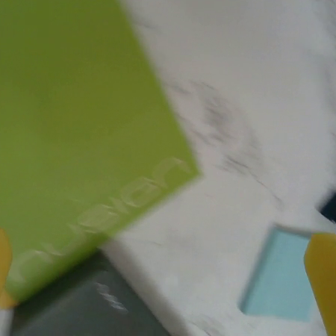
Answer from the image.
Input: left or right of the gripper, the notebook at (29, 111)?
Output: Left
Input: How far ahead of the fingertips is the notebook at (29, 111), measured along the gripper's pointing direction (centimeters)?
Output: 7.3 cm
